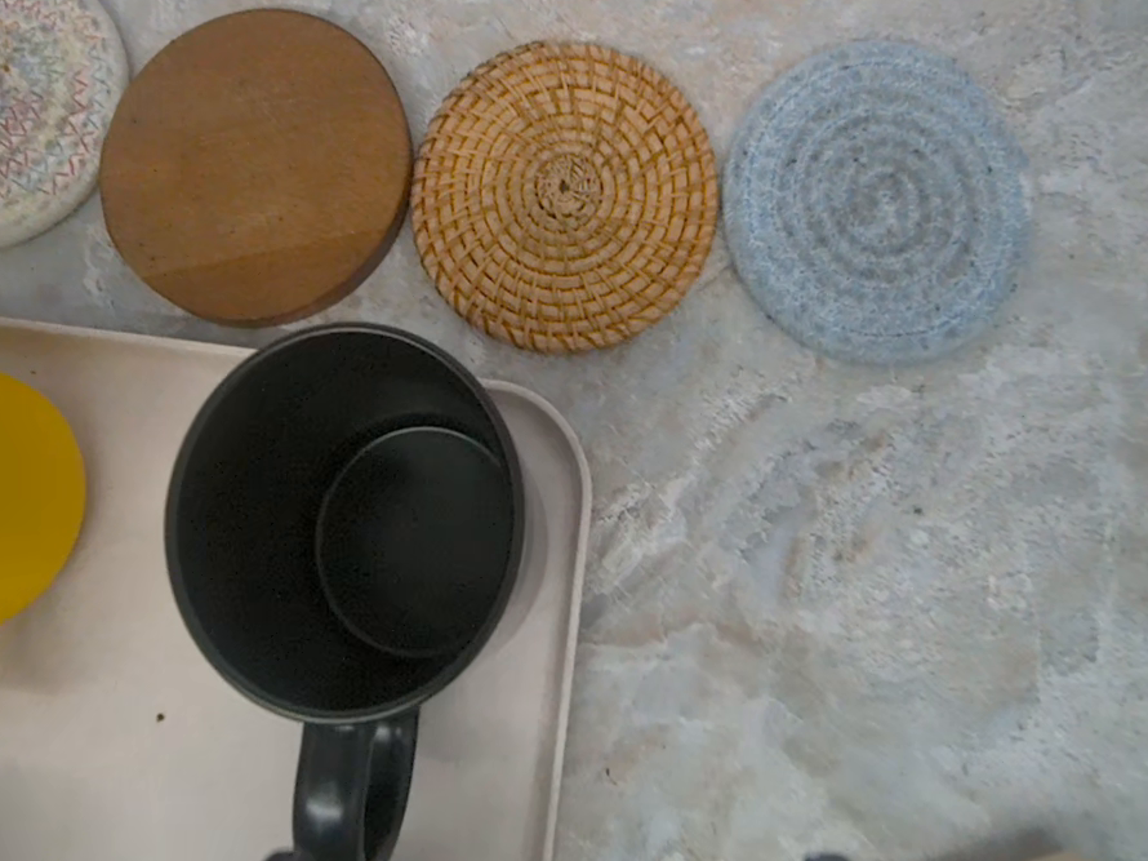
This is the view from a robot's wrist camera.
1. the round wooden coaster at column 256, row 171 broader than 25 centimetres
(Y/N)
N
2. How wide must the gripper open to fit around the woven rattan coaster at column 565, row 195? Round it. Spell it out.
Eleven centimetres
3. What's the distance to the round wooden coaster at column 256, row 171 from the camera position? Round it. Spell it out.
Thirty centimetres
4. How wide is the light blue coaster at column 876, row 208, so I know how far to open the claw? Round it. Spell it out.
Ten centimetres
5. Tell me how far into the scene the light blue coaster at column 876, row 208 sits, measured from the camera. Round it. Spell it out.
Twenty-nine centimetres
